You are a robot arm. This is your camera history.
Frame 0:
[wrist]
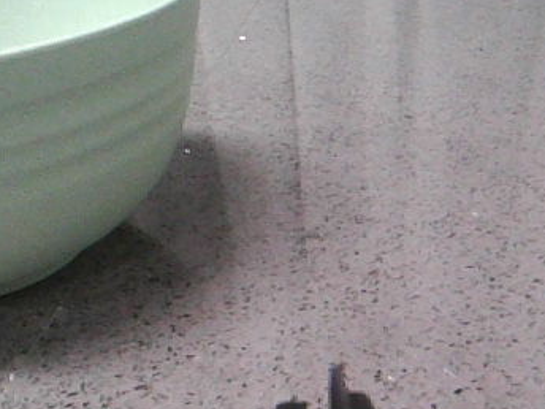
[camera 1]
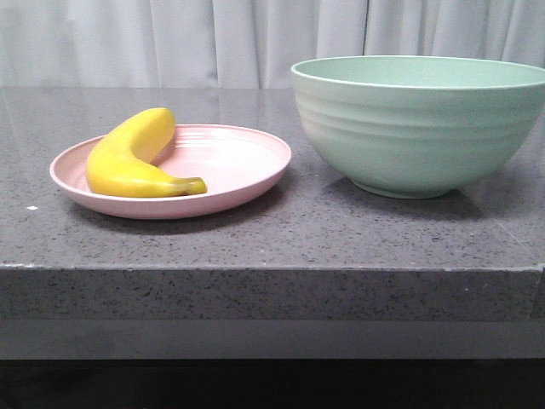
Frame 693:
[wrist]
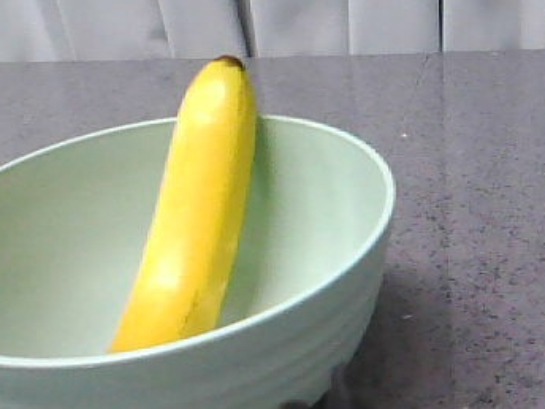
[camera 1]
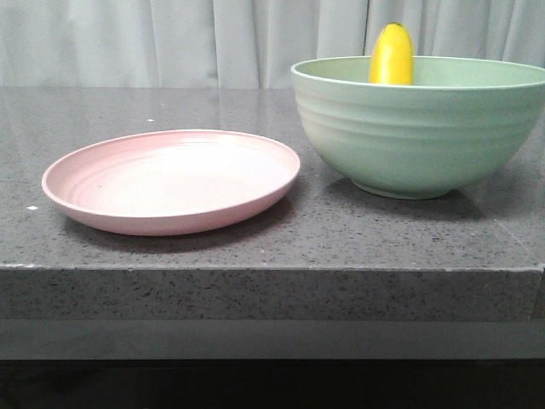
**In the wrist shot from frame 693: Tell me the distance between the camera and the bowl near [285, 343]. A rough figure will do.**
Approximately 25 cm

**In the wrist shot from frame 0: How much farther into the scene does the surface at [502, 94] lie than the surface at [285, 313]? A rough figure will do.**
Approximately 17 cm

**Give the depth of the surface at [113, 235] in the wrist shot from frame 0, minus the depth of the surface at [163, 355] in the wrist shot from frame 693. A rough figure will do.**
9 cm

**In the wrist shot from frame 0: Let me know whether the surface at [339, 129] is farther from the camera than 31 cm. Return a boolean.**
True

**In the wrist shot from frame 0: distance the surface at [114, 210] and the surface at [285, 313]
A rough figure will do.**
Approximately 7 cm

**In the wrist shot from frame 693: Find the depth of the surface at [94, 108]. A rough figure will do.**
Approximately 74 cm

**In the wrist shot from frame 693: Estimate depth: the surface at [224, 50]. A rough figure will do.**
Approximately 82 cm

